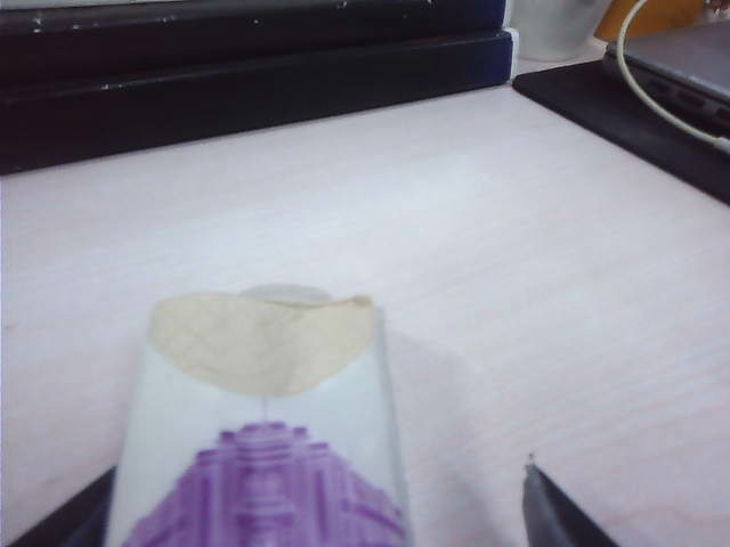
Homework: given the wrist camera view, must the robot's hand move up or down to point directly at the silver laptop? Answer: up
Side offset from my fingertips to the silver laptop? Roughly is fine. Answer: right 7 inches
Along the approach vector, what's the offset from the TCP to the silver laptop? Roughly is fine. Answer: 9 inches
